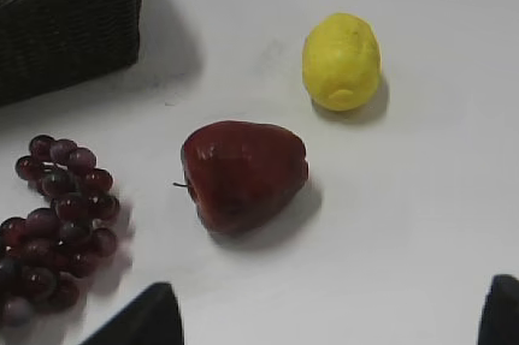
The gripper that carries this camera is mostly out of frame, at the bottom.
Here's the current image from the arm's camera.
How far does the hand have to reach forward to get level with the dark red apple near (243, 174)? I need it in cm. ~23.4 cm.
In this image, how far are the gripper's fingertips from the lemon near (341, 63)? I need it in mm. ~334 mm.
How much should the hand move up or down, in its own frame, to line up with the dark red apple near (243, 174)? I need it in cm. Down 5.7 cm.
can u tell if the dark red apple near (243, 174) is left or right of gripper Left.
